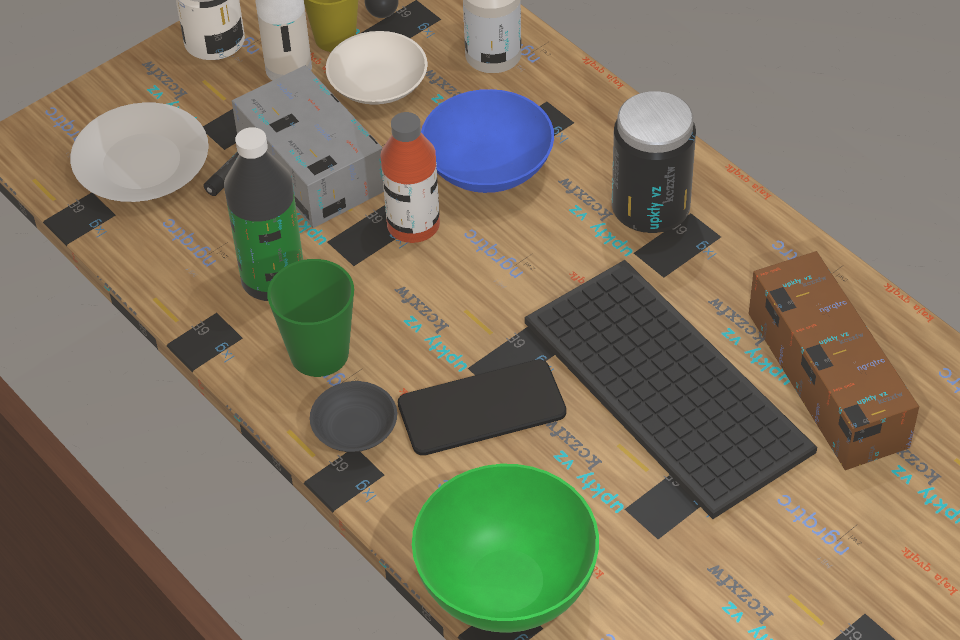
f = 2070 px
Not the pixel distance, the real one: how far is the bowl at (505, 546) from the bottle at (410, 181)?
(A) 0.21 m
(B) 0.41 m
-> (B) 0.41 m
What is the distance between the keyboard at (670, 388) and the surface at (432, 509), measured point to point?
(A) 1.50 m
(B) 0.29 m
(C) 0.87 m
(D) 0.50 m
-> (B) 0.29 m
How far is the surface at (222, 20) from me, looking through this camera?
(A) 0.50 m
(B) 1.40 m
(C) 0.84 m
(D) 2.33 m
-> (D) 2.33 m
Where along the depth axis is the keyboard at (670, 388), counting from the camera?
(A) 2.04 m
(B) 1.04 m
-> (A) 2.04 m
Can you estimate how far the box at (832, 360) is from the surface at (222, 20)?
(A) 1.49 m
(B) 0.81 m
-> (B) 0.81 m
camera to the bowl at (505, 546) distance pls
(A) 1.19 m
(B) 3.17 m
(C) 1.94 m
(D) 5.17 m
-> (C) 1.94 m
